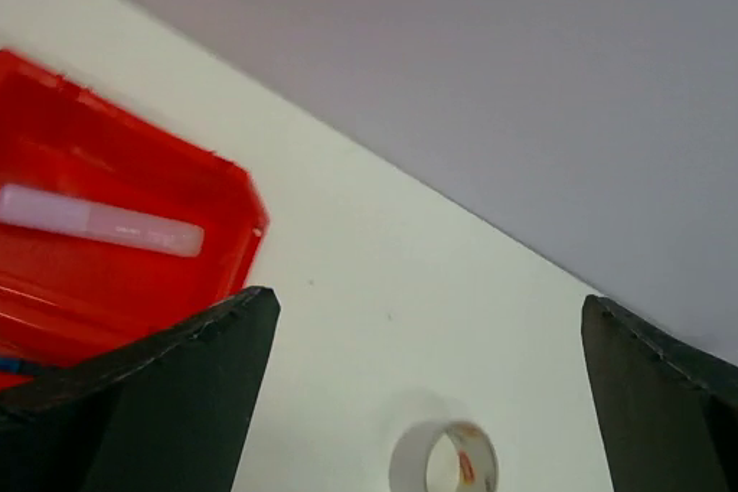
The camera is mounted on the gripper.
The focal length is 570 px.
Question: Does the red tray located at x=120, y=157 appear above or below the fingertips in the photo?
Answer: Above

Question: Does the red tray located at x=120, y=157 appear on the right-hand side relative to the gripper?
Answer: No

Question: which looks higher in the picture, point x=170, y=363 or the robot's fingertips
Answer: The robot's fingertips

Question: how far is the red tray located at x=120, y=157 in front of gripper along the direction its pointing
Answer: 182 mm

